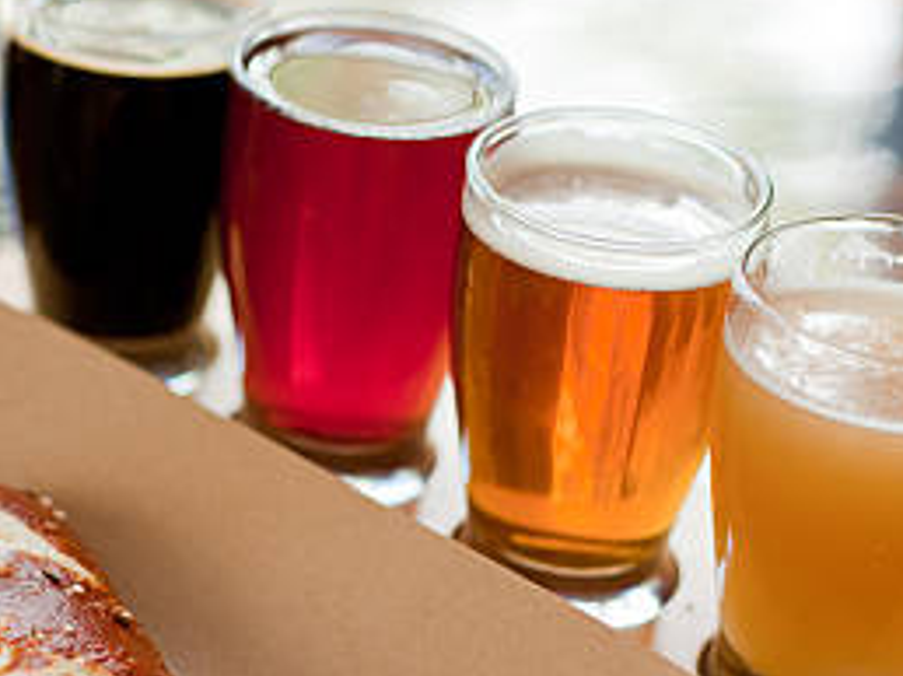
Query: The dark beer glass at (120, 127) farther than the beer glass at (866, 467) by (m)?
Result: 0.099 m
Query: Point (607, 29) farther than point (799, 439) by (m)?
Result: 0.330 m
Query: Checking: how far is the red beer glass at (351, 229) from my camera right now (m)?
Result: 0.600 m
Query: How far does the camera sit from point (348, 323) (m)?
Result: 0.610 m
Query: what depth is point (320, 380) at
Measure in m.
Result: 0.623 m
